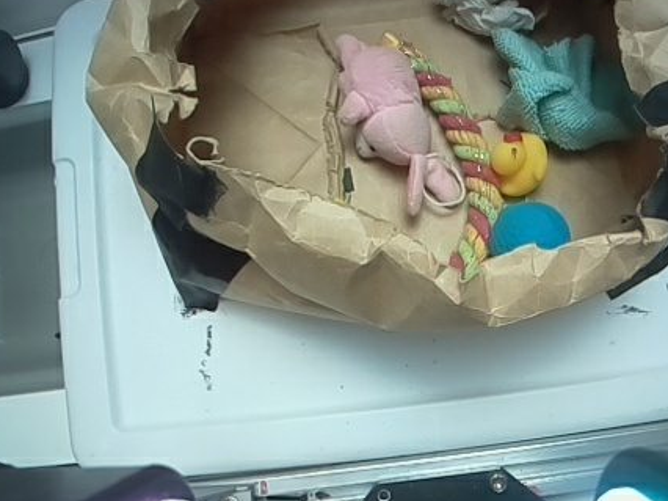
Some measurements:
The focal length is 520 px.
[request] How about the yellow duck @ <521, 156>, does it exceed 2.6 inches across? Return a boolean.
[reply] false
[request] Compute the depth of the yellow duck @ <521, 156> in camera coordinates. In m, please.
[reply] Approximately 0.272 metres.
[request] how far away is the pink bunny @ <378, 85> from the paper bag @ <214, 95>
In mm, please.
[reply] Roughly 101 millimetres.
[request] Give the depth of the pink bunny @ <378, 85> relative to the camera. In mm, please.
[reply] The camera is 268 millimetres from the pink bunny @ <378, 85>.
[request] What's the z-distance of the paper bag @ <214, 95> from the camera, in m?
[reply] Its depth is about 0.297 metres.
